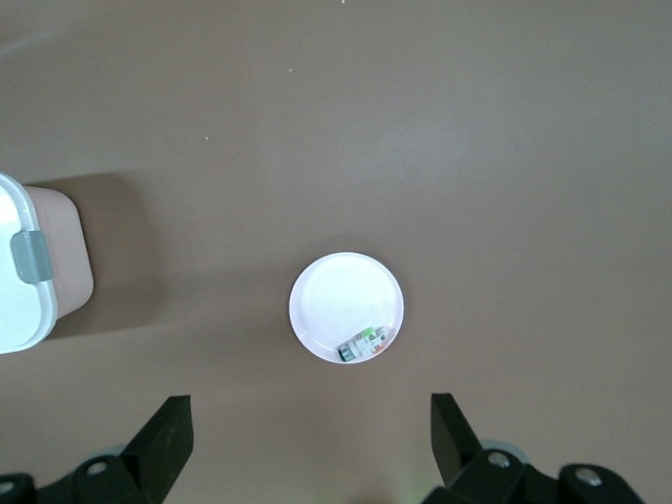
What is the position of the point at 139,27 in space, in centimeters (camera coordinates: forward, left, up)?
(62.1, 30.8, 34.9)

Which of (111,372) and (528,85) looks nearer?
(528,85)

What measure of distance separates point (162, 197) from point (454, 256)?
481 mm

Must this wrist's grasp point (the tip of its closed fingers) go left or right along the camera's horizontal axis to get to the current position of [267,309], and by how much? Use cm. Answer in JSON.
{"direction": "left", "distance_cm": 10.8}

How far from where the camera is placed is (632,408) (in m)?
0.690

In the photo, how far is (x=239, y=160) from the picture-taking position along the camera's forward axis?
25.38 inches

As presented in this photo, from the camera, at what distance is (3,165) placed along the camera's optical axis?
25.42 inches

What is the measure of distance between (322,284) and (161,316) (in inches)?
10.91

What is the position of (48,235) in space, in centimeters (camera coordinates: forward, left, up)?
(53.9, 38.8, 2.4)

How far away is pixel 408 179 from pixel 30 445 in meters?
0.797

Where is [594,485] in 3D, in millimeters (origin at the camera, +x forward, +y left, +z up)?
(91, -58, -52)

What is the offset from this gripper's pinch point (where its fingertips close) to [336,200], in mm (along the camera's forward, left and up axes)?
(488, -7, 146)

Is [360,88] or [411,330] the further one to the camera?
[411,330]

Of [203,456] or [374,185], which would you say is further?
[203,456]

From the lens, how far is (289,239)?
660 mm

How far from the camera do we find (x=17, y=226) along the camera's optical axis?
0.502m

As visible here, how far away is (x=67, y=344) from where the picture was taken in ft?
2.242

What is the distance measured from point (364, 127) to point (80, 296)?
51.0cm

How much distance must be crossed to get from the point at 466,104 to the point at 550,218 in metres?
0.228

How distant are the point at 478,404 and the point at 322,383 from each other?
0.268 meters

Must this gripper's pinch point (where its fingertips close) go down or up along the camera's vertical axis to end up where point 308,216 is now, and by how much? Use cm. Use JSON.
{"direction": "up", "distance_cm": 11.9}

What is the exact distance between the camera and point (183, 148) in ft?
2.109

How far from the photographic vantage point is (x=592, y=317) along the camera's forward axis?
671mm

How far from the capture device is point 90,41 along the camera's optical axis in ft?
2.046

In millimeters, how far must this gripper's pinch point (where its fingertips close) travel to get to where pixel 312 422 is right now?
583
